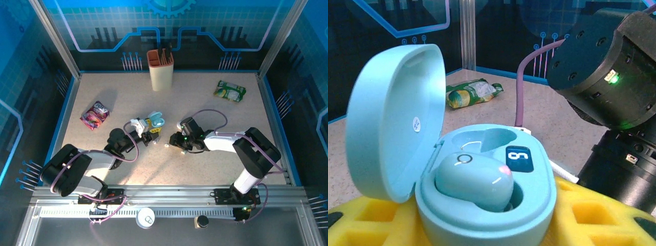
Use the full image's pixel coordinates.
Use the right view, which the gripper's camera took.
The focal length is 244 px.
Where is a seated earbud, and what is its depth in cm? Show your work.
Position in the image: (474, 179)
Endpoints: (439, 165), (511, 192)
Apparent size = sqrt((511 - 439)^2 + (192 - 165)^2) = 77 px
Physical size: about 2.0 cm
Depth = focal length * physical size / apparent size = 244 * 2.0 / 77 = 6.3 cm
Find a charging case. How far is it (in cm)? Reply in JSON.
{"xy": [490, 213], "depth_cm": 5.5}
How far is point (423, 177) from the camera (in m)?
0.068
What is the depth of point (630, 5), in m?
0.588
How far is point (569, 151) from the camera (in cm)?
41.6
